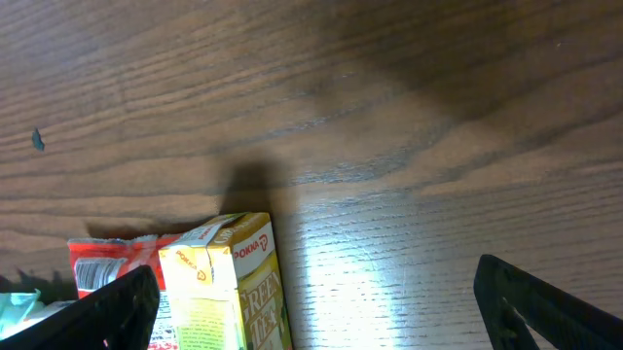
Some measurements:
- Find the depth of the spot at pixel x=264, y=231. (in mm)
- 177mm
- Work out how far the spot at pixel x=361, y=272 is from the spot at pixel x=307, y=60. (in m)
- 0.123m
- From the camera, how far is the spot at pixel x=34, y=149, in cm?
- 23.3cm
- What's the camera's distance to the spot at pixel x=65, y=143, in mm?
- 225mm
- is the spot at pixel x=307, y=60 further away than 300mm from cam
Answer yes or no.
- No
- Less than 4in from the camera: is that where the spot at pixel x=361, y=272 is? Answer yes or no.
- No
